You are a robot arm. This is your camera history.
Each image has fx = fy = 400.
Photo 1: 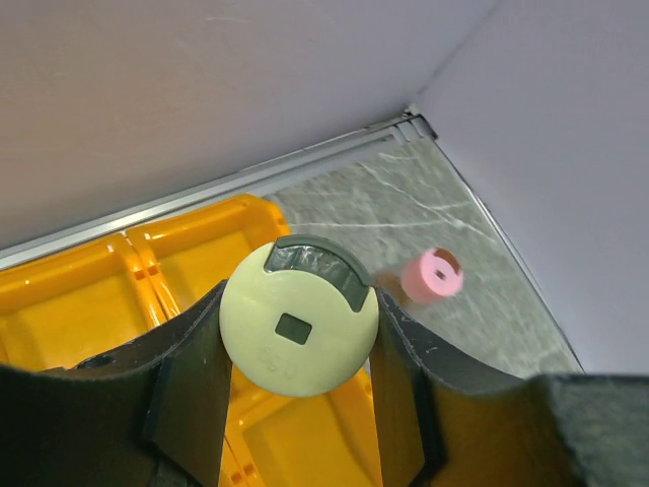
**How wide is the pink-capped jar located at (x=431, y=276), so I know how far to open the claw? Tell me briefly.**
The real width of the pink-capped jar located at (x=431, y=276) is roughly 5.7 centimetres.

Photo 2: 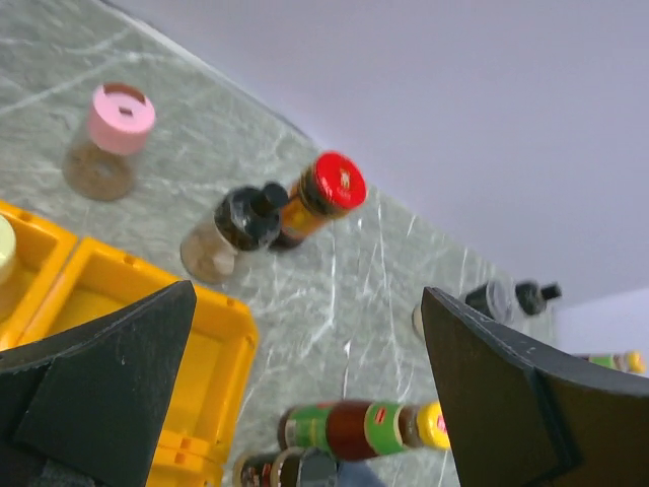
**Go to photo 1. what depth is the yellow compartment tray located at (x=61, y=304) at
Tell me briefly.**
The camera is separated from the yellow compartment tray located at (x=61, y=304) by 33.1 centimetres.

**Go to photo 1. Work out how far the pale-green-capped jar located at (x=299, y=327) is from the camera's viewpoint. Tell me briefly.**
The camera sees the pale-green-capped jar located at (x=299, y=327) at a depth of 11.8 centimetres.

